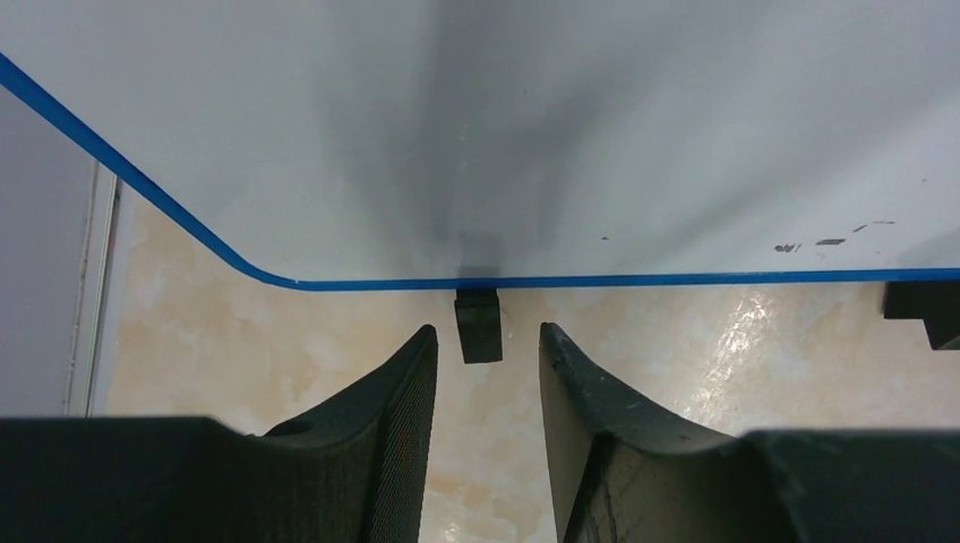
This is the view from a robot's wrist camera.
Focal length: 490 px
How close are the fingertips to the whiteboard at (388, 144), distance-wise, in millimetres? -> 71
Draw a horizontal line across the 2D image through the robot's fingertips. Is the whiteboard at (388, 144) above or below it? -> above
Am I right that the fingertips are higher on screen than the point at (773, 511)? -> yes
